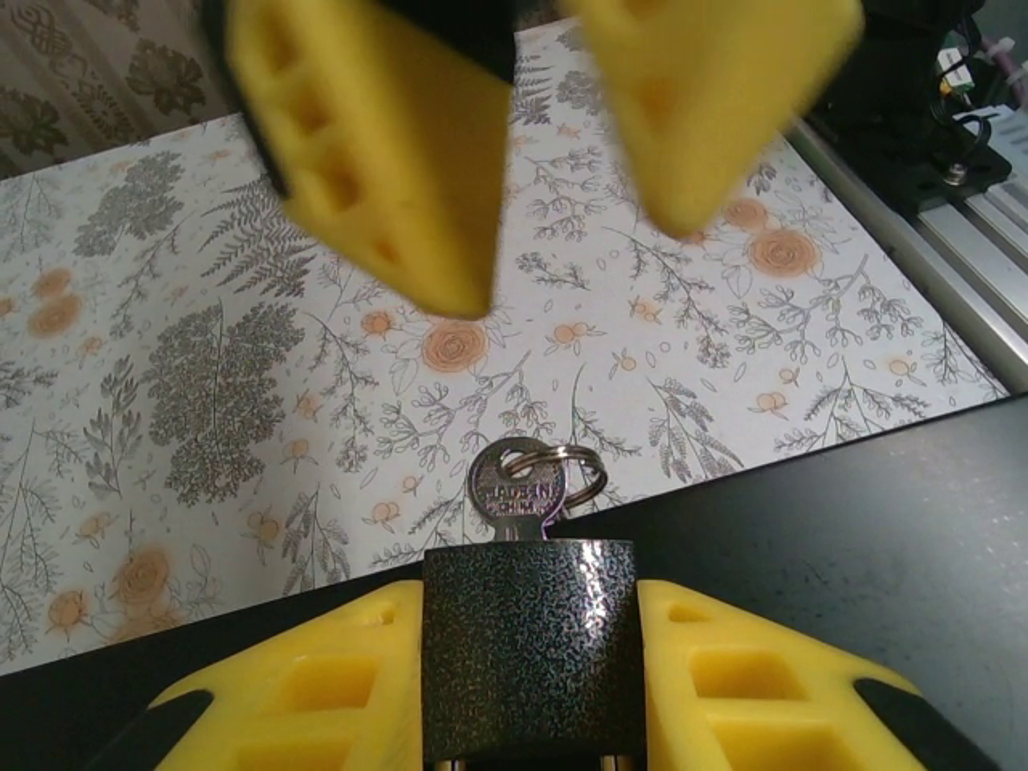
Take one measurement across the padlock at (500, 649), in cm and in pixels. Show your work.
Real size: about 2.5 cm
Edges: (421, 651), (641, 648)
Size in pixels = sqrt((641 - 421)^2 + (651 - 648)^2) = 220 px
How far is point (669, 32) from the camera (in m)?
0.069
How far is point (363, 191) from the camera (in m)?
0.101
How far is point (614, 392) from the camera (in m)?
0.333
